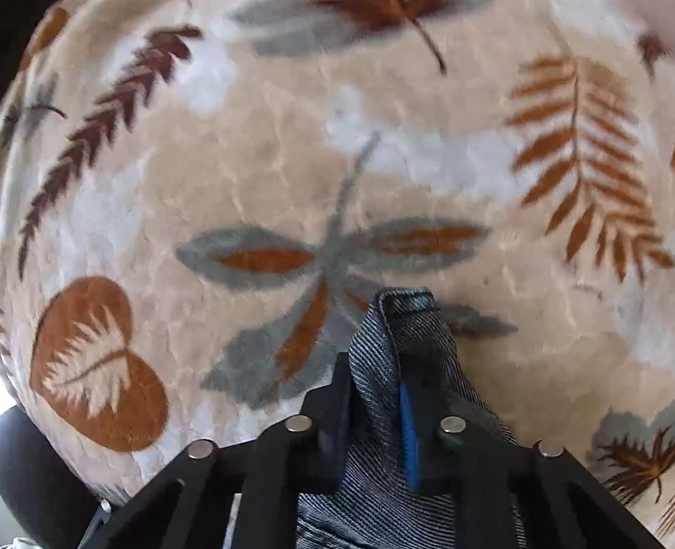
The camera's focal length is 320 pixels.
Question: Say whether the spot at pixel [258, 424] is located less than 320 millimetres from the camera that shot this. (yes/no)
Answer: yes

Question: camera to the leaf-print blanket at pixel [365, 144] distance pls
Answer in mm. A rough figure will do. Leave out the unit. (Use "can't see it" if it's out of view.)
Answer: 155

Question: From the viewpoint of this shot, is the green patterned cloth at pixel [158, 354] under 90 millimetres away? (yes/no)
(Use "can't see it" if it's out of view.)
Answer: can't see it

